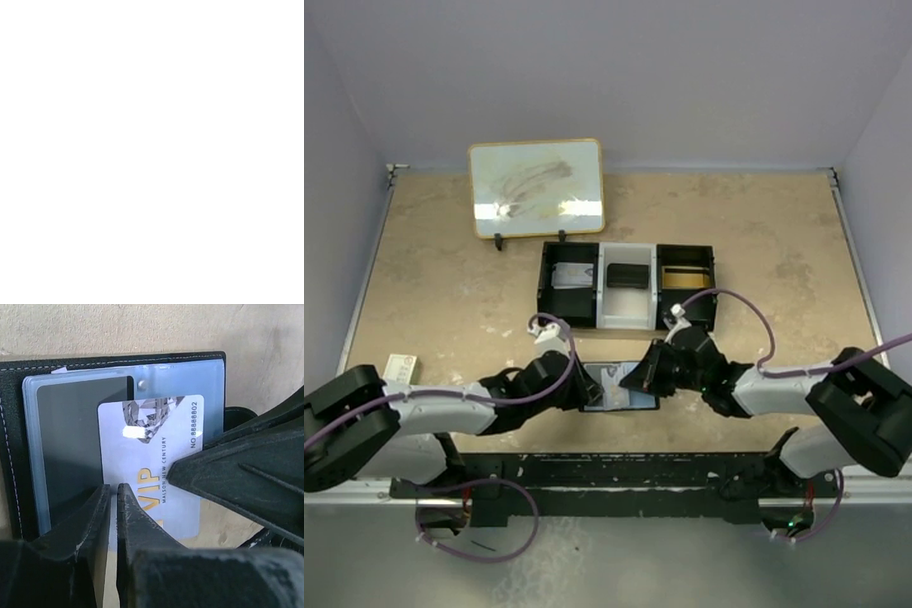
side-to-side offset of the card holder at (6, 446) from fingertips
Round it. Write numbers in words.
Left by four centimetres
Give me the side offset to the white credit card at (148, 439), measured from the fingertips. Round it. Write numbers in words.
Right by two centimetres
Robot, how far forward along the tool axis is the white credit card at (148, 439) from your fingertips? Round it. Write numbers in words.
Two centimetres
